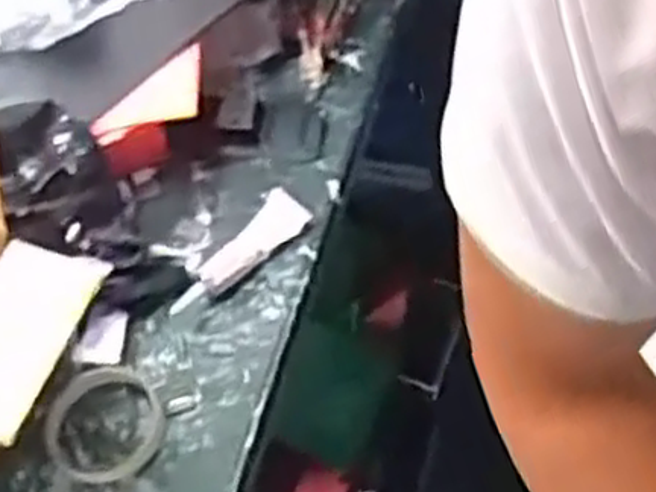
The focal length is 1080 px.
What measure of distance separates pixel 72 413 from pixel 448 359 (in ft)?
1.904

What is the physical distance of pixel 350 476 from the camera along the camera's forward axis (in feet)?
4.439

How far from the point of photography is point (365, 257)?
147.9 cm

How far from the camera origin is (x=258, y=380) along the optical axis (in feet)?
2.654

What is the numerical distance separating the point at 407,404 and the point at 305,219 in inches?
23.75

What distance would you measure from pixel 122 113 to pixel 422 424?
68.1 centimetres

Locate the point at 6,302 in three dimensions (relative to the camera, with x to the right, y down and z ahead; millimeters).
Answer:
(-211, 37, 709)

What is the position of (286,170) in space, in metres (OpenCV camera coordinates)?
(-0.035, -0.063, 0.912)

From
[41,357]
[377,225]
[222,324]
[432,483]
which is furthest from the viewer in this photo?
[377,225]

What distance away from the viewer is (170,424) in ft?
2.611

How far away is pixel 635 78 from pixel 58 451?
0.635 metres

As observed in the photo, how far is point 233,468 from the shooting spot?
2.556 feet

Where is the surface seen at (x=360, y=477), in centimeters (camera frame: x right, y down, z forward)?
(4.1, 29.3, 135.6)

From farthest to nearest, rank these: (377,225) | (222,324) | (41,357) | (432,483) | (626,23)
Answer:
(377,225)
(432,483)
(222,324)
(41,357)
(626,23)

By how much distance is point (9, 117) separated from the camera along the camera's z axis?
2.723 feet

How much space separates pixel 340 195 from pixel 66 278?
26.4 centimetres

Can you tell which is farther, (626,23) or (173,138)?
(173,138)

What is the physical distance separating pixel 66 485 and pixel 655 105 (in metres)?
0.624

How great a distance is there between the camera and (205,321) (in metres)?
0.840

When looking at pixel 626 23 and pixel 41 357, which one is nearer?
pixel 626 23

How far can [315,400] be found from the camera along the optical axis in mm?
1391

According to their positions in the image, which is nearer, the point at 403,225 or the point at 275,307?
the point at 275,307

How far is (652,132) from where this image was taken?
269 mm
